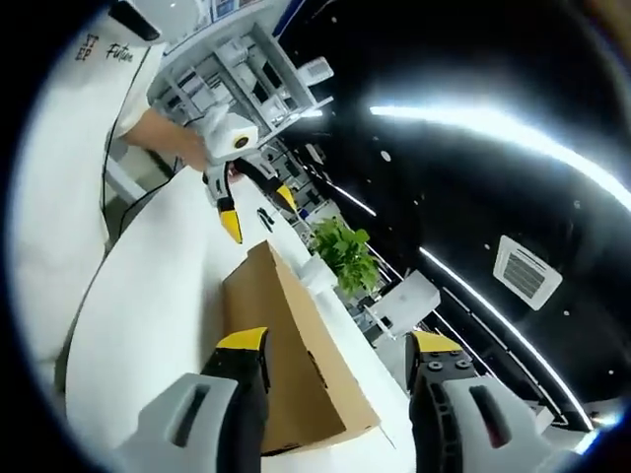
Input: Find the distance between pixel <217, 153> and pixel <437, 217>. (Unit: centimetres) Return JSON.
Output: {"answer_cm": 348.8}
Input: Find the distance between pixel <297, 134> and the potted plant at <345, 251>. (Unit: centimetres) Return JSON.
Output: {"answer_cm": 538.4}
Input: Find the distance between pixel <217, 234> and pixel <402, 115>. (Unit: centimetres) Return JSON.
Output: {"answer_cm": 255.8}
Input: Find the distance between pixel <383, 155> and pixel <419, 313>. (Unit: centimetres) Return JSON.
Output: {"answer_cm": 400.0}
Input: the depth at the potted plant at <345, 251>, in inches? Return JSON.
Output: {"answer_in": 31.2}
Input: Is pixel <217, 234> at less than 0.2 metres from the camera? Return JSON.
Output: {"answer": false}
